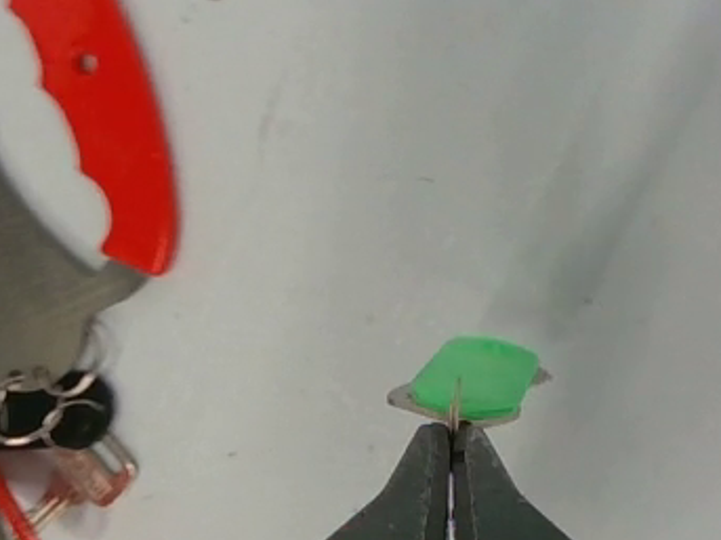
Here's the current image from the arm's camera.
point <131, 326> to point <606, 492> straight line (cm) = 14.1
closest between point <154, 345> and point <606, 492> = point <606, 492>
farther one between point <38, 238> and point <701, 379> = point <38, 238>
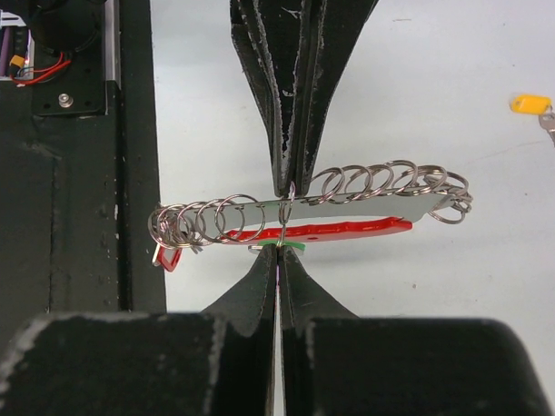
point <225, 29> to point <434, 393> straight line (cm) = 46.8
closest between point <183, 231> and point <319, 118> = point <319, 118>
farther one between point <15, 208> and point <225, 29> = point <225, 29>
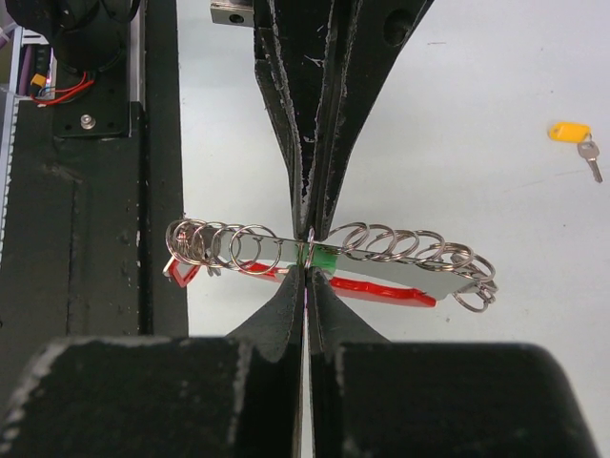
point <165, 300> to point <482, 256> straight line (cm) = 32.2
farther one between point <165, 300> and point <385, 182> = point <385, 182>
